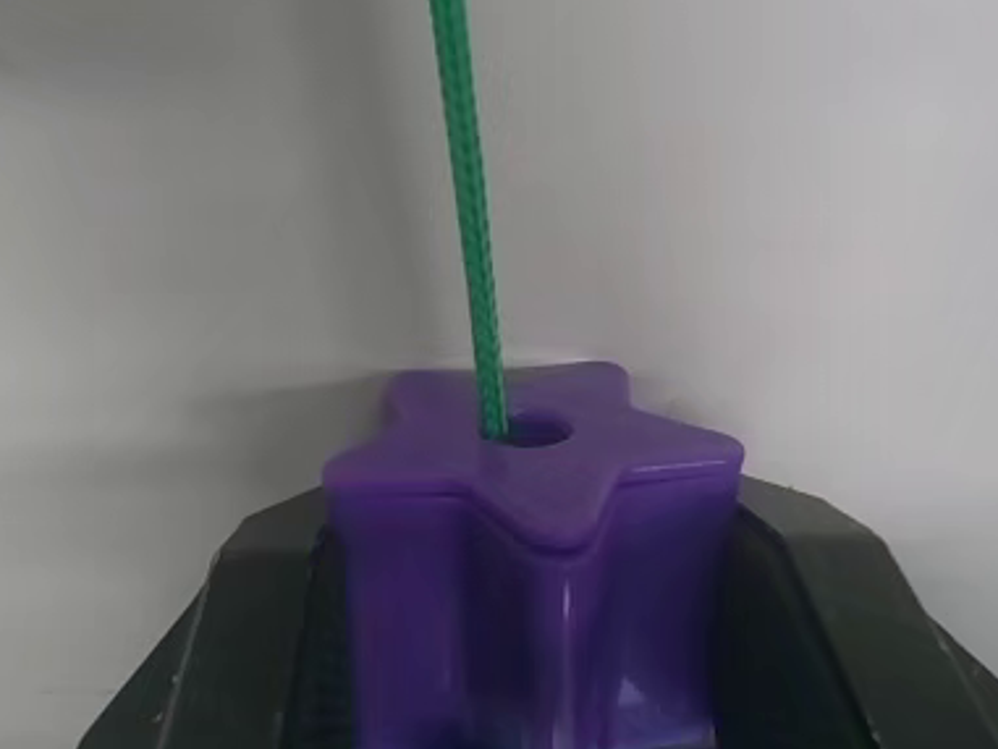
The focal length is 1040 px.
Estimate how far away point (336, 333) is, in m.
0.10
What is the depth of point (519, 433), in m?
0.09
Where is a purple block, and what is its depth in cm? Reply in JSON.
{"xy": [530, 577], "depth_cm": 7.5}
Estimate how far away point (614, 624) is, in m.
0.08
